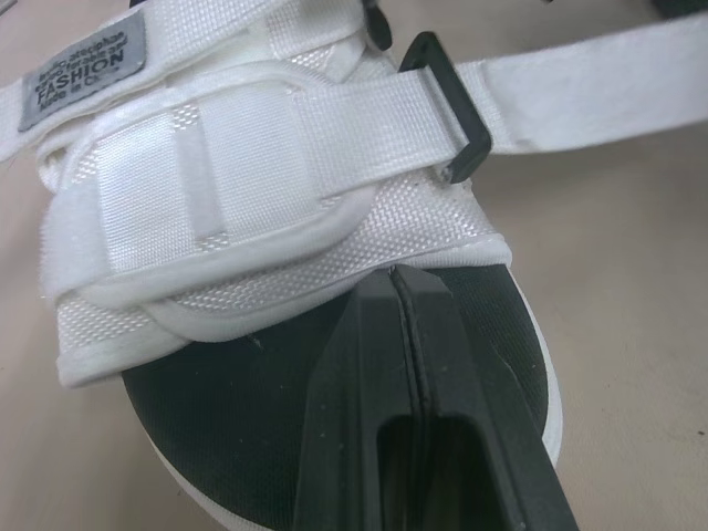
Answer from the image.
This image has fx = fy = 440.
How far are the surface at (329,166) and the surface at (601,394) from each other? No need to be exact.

About 9 centimeters

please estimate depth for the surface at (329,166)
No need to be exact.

About 9 centimeters

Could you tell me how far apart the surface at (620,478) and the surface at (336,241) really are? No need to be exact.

About 8 centimeters

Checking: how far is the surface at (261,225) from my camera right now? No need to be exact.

About 9 centimeters

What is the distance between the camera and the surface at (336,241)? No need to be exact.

About 9 centimeters

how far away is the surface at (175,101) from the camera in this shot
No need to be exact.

About 9 centimeters

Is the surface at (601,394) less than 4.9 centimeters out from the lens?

No

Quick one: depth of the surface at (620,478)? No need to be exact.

About 10 centimeters

